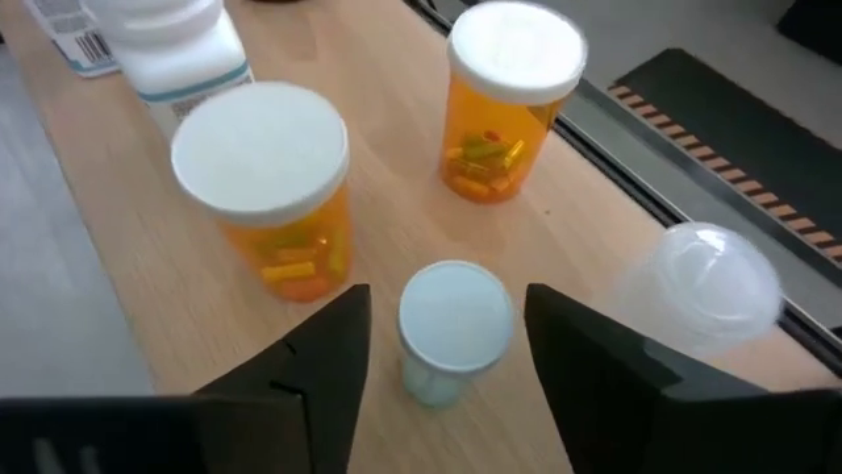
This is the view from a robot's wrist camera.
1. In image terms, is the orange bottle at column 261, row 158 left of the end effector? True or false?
True.
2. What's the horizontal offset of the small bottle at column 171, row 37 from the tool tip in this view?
Roughly 86 mm to the left.
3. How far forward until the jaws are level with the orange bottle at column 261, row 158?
12 mm along the approach axis.
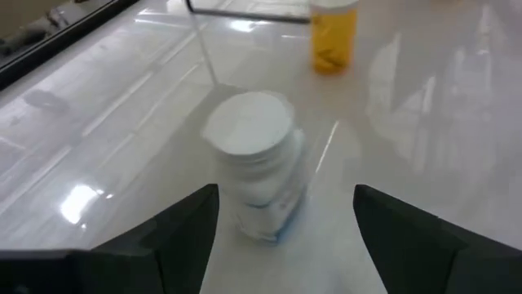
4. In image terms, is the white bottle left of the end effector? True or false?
True.
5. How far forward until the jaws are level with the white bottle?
15 mm along the approach axis.
